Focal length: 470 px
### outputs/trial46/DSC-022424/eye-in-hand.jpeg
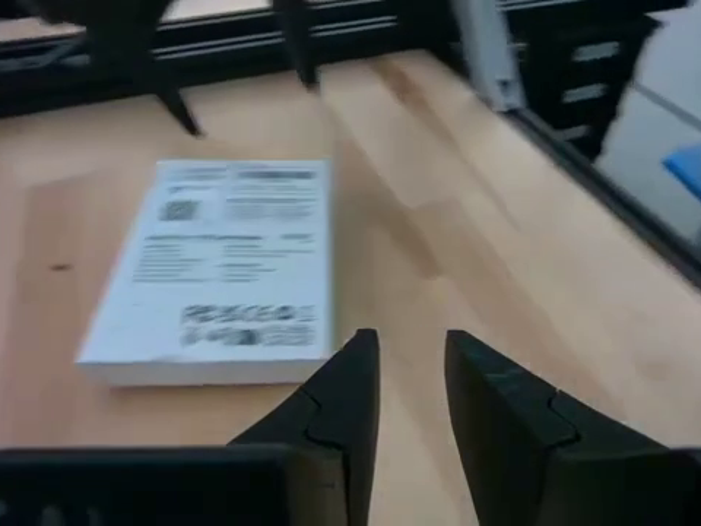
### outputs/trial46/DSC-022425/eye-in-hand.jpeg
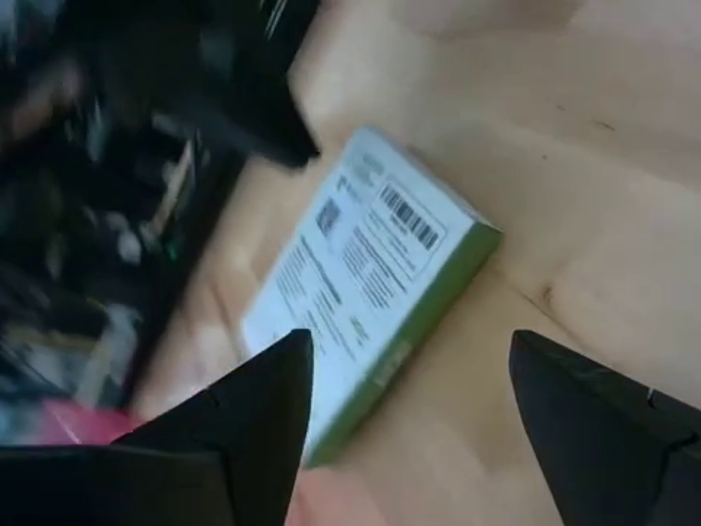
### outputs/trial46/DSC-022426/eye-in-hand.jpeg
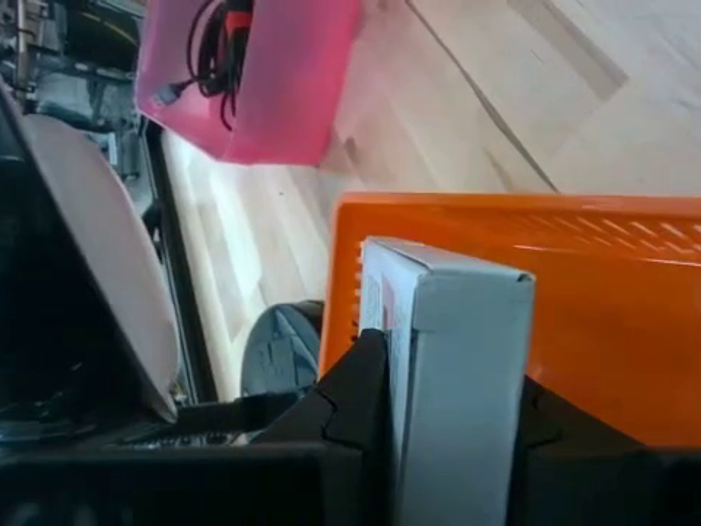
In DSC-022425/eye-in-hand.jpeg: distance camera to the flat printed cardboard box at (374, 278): 16.7 cm
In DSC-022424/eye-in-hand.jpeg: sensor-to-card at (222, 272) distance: 18.9 cm
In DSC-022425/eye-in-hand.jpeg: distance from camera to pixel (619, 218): 12.2 cm
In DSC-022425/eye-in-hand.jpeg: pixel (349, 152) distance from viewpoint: 20.1 cm
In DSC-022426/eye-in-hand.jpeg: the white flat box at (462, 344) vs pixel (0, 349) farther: pixel (0, 349)
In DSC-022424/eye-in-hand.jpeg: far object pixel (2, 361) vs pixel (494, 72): pixel (494, 72)
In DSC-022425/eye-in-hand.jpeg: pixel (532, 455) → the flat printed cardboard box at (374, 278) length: 7.5 cm
